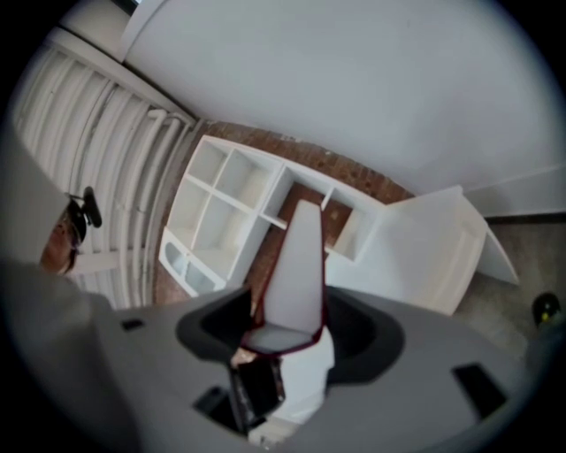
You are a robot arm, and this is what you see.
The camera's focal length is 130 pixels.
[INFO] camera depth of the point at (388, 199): 29.4 inches
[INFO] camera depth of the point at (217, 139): 25.8 inches
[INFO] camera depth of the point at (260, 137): 35.5 inches
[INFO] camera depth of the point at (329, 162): 31.9 inches
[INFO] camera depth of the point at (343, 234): 28.7 inches
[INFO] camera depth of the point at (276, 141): 34.5 inches
